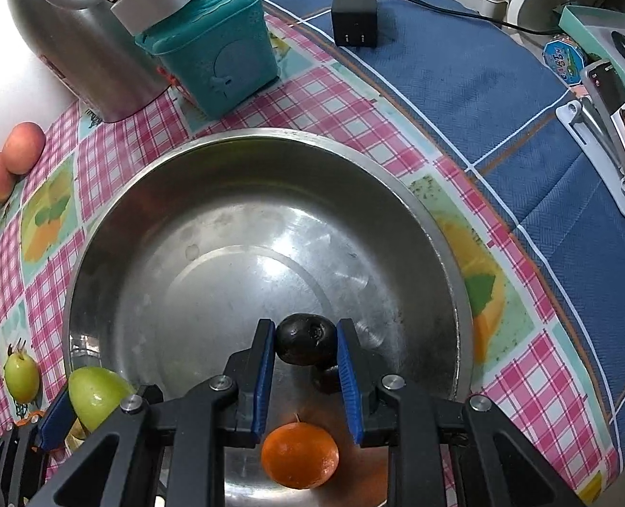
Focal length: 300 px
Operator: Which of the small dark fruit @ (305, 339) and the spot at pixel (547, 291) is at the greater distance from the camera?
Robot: The spot at pixel (547, 291) is deeper.
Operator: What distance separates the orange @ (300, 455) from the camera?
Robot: Its depth is about 4.3 inches.
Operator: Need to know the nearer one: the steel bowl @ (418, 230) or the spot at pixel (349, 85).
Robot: The steel bowl @ (418, 230) sits closer.
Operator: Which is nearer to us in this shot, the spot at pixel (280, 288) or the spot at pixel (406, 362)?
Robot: The spot at pixel (406, 362), by the look of it.
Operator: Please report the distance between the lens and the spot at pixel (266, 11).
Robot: I'd say 9.8 inches.
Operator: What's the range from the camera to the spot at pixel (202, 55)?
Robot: It's roughly 5.7 inches from the lens.
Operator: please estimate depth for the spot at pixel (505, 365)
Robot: Its depth is about 5.1 inches.
